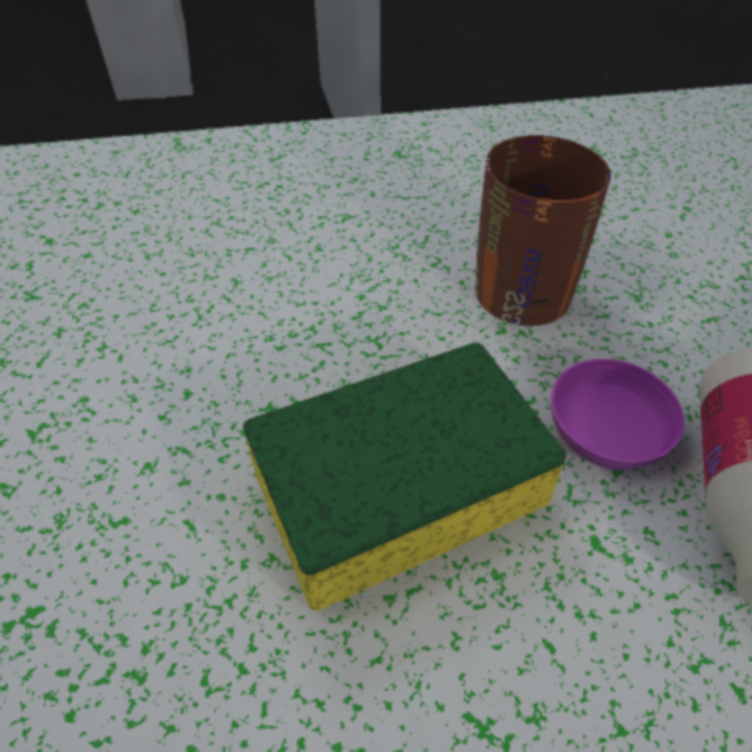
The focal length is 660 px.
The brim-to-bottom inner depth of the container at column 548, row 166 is 71 millimeters.
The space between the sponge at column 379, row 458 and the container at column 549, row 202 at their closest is 52 millimeters.
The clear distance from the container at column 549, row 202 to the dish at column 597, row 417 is 40 millimeters.
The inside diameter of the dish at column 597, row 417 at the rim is 57 millimeters.
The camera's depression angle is 48 degrees.
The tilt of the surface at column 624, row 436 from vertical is 90 degrees.
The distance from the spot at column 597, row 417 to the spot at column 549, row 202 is 99 millimeters.
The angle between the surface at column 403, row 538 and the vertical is 1 degree.
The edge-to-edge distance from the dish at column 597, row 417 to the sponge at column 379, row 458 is 18 millimeters.
